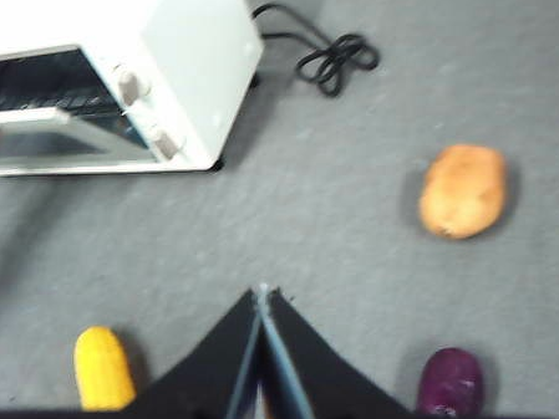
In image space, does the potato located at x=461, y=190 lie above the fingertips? Yes.
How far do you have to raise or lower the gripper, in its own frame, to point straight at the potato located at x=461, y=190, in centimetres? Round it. 9 cm down.
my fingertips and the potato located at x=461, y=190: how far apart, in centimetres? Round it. 35 cm.
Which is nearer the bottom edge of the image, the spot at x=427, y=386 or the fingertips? The spot at x=427, y=386.
